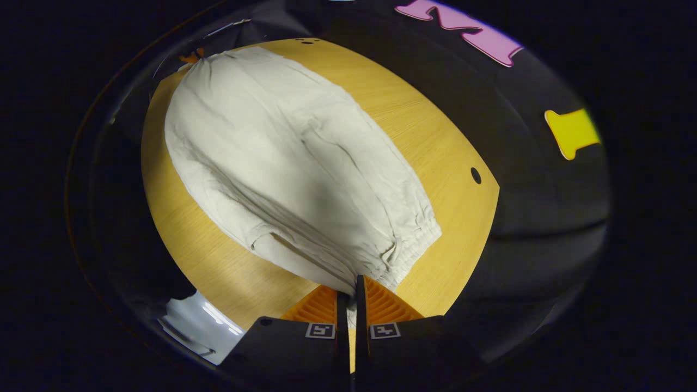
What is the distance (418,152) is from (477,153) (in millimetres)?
320

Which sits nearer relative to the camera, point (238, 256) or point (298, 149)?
point (238, 256)

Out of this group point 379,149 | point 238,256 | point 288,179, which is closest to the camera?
point 238,256

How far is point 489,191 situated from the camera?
38.8 cm

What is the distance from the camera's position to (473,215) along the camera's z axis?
0.315 meters

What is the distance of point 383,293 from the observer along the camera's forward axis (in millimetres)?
105

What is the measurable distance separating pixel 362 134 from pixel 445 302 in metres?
0.364

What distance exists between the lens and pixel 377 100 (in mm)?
315

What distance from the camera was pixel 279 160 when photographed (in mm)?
198

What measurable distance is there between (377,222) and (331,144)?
140 millimetres

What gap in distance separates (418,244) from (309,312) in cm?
19.3

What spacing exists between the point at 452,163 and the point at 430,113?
0.601ft

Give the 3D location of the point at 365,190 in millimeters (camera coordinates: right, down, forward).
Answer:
(22, -14, 232)

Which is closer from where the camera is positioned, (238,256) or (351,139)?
(238,256)

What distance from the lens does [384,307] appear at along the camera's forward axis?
0.086 metres

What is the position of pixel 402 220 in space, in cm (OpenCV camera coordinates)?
(7.4, 3.2, 23.4)

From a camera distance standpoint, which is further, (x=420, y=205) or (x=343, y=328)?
(x=420, y=205)

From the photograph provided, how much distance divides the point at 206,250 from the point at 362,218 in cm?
19.5

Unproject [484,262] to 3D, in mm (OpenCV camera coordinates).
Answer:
(511, 266, 474)

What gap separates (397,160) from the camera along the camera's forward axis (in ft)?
0.886

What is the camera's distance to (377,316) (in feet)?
0.252

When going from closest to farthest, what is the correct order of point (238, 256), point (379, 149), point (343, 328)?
point (343, 328) < point (238, 256) < point (379, 149)

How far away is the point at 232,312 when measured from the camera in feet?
0.392
